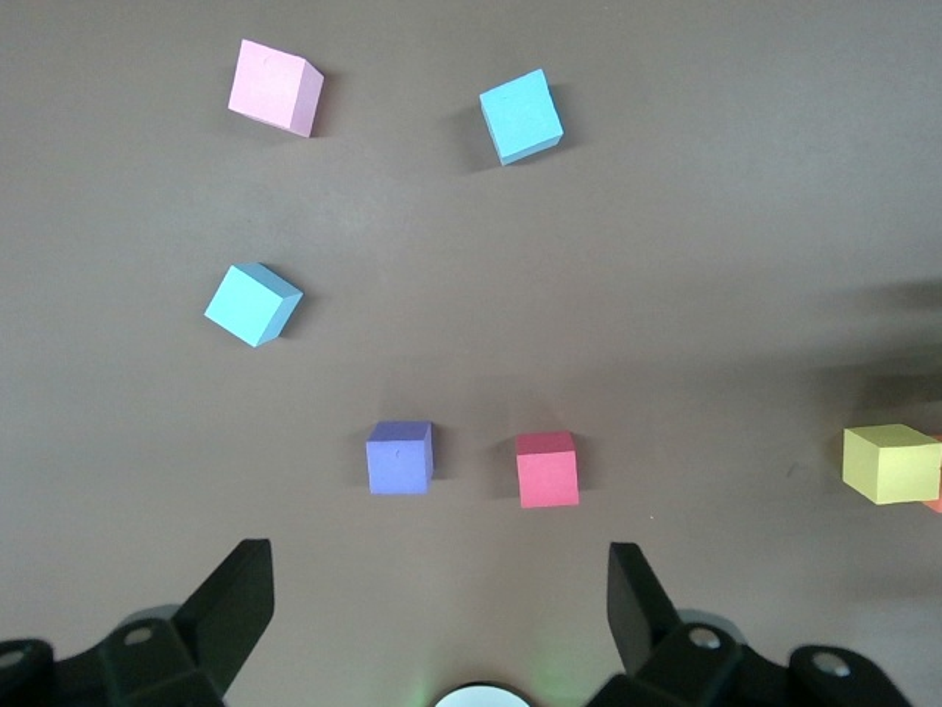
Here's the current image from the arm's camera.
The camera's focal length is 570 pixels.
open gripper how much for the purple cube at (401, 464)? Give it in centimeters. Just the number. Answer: 6.7
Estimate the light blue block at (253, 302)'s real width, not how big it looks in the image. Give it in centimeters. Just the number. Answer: 7.3
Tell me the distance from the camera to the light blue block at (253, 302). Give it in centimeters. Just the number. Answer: 56.3
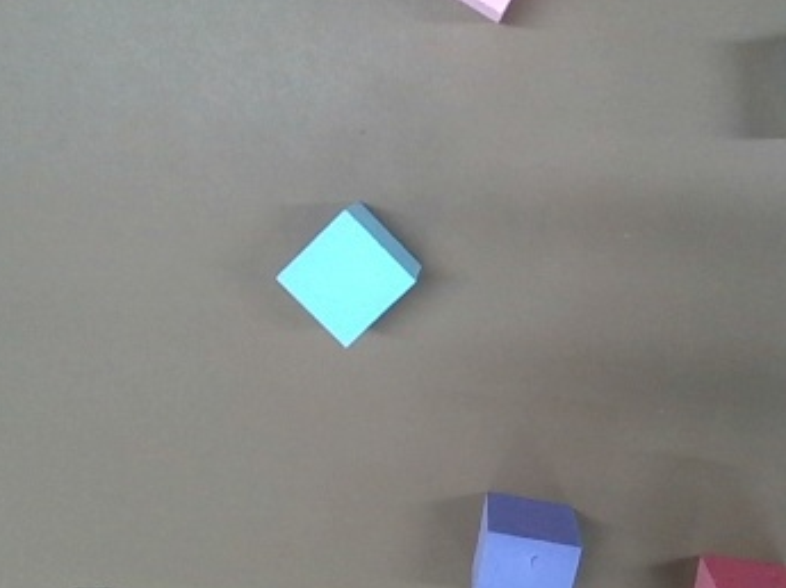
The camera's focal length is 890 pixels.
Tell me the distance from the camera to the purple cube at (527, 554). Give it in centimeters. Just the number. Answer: 56.1
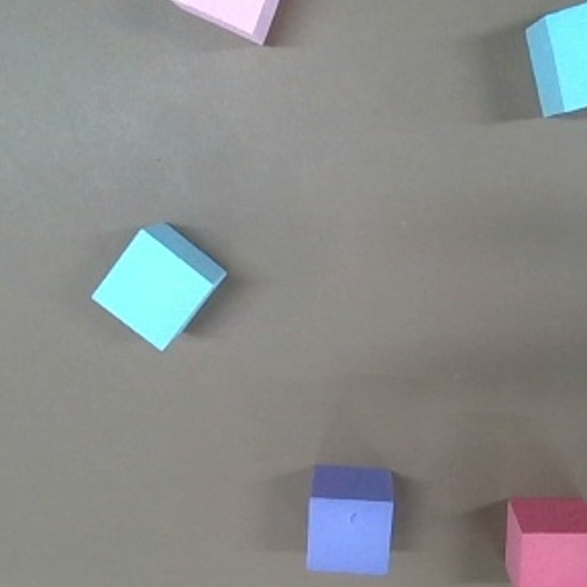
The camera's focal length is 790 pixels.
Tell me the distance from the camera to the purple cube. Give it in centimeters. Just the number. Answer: 57.1
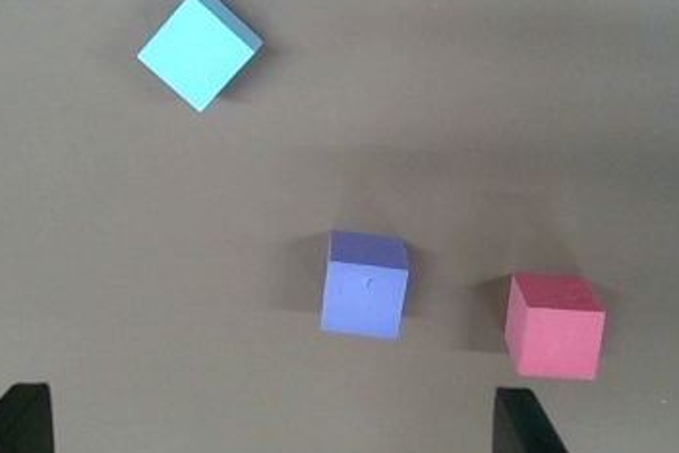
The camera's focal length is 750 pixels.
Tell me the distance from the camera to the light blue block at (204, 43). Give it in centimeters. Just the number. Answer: 52.6
